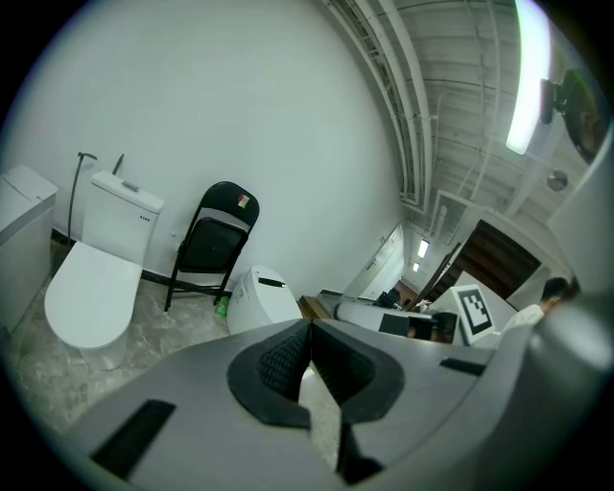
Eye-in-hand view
Question: What's the camera depth reading for the spot at (443, 241)? Measure in m. Roughly is fine.
Answer: 2.59 m.

Question: How far is the spot at (295, 141) from where the picture was taken? Measure in m. Roughly is fine.
Answer: 0.95 m.

Question: Would you say the spot at (359, 285) or the spot at (275, 175) is farther from the camera?
Answer: The spot at (359, 285).

